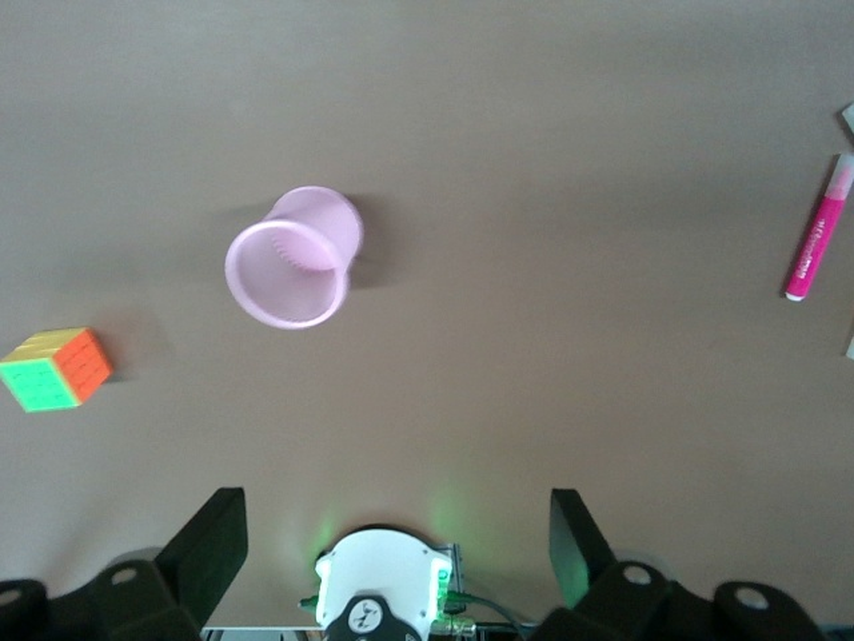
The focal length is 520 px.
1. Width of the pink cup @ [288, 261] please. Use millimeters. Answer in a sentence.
The pink cup @ [288, 261] is roughly 87 mm across.
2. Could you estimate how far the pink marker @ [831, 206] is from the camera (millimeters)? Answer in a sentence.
Seen from the camera, the pink marker @ [831, 206] lies at a depth of 437 mm.
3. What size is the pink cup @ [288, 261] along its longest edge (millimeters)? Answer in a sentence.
The actual length of the pink cup @ [288, 261] is close to 129 mm.
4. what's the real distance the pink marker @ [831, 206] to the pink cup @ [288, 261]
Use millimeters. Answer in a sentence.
The distance of the pink marker @ [831, 206] from the pink cup @ [288, 261] is about 481 mm.
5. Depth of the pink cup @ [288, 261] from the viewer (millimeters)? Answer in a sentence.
In camera coordinates, the pink cup @ [288, 261] has a depth of 487 mm.
